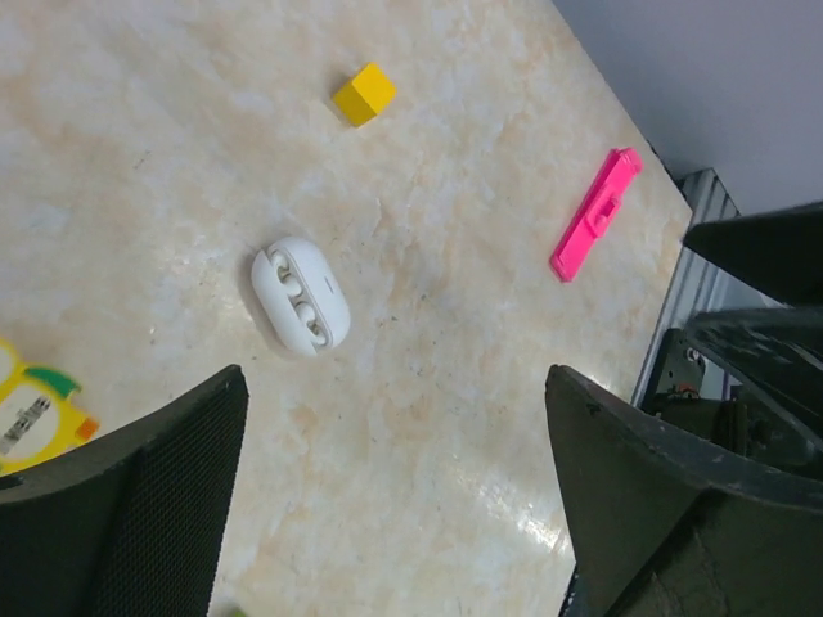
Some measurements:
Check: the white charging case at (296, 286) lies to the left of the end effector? yes
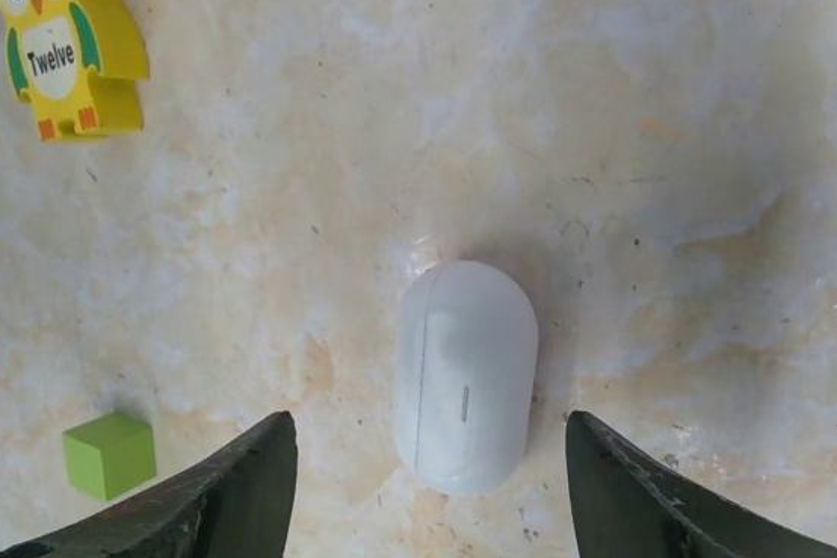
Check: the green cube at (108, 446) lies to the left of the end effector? yes
